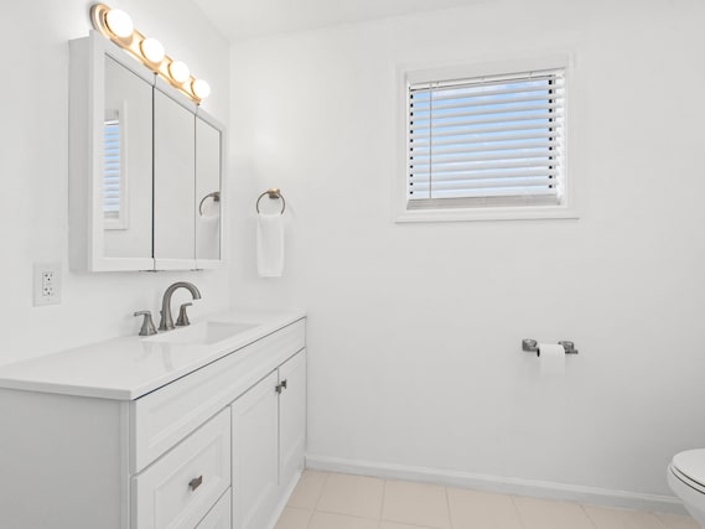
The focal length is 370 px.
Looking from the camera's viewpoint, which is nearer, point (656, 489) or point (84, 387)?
point (84, 387)

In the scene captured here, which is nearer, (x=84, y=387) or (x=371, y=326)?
(x=84, y=387)

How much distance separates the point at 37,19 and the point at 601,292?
7.55 feet

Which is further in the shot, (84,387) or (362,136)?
(362,136)

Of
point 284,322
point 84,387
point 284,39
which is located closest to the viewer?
point 84,387

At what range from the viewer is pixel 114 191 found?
47.4 inches

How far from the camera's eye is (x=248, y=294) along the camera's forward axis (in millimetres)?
2055

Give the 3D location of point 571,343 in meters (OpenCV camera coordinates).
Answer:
(0.99, 0.36, 1.73)

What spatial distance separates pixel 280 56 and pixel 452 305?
1614 millimetres

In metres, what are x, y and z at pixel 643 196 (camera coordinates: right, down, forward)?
(1.28, -0.30, 1.70)

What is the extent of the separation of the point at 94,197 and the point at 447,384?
1674 millimetres

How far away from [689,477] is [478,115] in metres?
1.67

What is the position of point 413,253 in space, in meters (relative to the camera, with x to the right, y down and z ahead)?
(0.30, -0.06, 1.89)

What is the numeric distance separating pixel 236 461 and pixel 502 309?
4.37ft

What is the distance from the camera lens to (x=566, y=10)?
1.76 m

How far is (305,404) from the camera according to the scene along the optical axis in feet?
6.49

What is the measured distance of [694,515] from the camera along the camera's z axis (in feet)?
4.28

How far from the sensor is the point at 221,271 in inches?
78.5

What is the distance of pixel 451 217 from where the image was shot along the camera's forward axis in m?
1.84

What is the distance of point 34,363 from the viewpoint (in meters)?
0.96

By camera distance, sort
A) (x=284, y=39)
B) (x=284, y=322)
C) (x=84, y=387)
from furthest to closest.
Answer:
1. (x=284, y=39)
2. (x=284, y=322)
3. (x=84, y=387)

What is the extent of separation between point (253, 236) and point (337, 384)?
93 centimetres

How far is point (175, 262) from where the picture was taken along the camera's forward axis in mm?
1480
